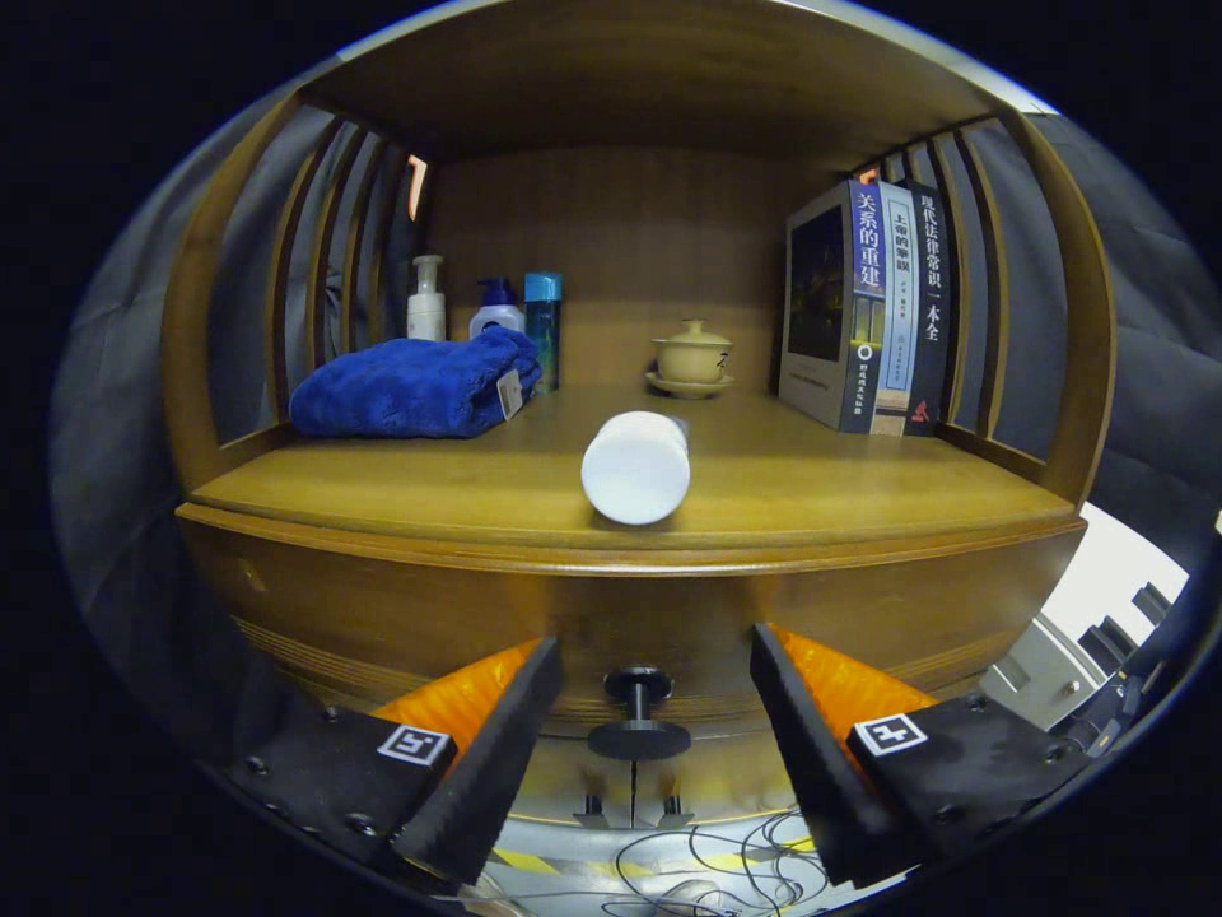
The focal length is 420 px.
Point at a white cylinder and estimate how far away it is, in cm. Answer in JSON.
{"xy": [637, 456], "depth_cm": 13.8}
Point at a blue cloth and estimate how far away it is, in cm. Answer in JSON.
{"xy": [405, 390], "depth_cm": 22.0}
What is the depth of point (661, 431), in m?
0.14
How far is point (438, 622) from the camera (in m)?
0.13
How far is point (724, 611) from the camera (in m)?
0.14
